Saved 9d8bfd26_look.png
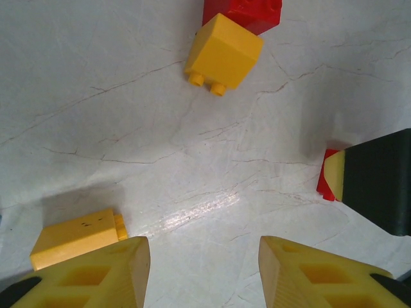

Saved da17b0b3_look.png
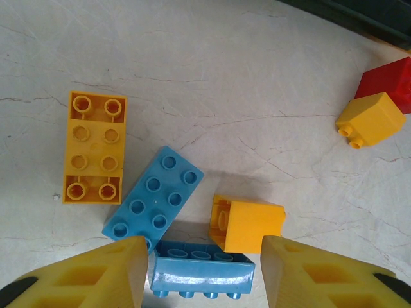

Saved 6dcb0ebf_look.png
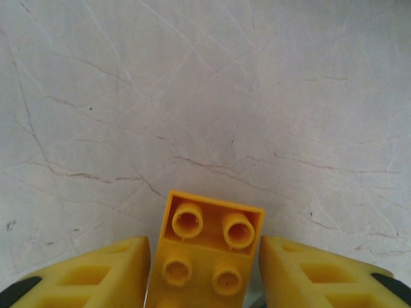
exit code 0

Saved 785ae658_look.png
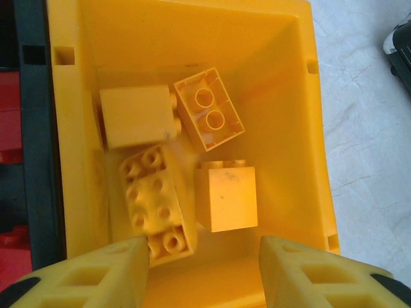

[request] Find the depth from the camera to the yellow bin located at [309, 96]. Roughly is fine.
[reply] 126 millimetres
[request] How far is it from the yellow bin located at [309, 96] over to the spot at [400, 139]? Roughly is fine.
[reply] 191 millimetres
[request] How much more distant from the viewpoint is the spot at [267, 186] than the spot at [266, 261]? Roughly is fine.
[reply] 84 millimetres
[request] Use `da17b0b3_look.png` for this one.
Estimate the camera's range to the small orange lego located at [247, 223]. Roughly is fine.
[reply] 157 millimetres
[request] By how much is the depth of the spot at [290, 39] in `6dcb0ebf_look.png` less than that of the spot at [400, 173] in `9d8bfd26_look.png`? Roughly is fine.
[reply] 41 millimetres
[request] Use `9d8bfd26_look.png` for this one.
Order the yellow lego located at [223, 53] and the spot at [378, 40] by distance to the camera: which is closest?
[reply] the yellow lego located at [223, 53]
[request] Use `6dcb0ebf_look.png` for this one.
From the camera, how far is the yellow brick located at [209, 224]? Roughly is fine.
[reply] 84 millimetres
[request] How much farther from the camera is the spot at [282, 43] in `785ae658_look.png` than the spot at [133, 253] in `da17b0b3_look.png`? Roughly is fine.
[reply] 58 millimetres
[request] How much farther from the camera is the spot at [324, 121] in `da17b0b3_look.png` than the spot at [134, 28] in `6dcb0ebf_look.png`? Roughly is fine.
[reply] 120 millimetres
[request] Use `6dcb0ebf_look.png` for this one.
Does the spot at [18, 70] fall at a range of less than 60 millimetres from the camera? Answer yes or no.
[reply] no
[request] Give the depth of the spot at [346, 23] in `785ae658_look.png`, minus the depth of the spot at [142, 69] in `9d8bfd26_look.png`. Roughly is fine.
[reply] 85 millimetres
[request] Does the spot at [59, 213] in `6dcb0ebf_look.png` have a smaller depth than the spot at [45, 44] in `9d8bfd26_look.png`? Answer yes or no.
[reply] yes
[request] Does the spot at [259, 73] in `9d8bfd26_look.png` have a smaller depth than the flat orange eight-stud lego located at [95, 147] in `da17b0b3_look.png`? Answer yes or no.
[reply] no
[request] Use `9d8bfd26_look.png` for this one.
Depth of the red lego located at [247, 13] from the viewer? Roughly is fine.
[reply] 130 millimetres
